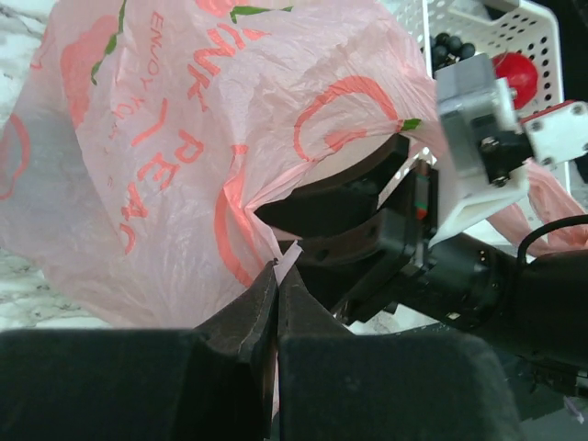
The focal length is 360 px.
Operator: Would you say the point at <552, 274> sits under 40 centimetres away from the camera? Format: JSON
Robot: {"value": true}
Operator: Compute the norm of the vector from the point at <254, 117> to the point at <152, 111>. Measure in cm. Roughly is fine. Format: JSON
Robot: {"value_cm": 6}
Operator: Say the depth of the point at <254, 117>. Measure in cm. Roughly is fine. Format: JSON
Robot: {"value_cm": 16}
